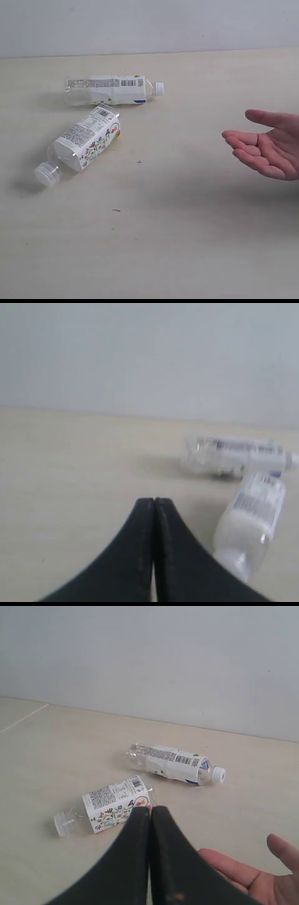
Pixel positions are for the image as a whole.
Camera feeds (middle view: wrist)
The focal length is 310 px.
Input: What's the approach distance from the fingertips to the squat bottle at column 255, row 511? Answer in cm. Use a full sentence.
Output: The axial distance from the jaws to the squat bottle at column 255, row 511 is 20.9 centimetres.
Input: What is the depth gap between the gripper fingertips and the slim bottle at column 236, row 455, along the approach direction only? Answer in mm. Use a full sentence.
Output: The forward distance from the fingertips along the gripper's pointing direction to the slim bottle at column 236, row 455 is 362 millimetres.
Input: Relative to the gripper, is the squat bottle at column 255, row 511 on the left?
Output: no
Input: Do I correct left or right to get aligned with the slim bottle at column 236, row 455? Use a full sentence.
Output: In this image, the slim bottle at column 236, row 455 sits on the gripper's right.
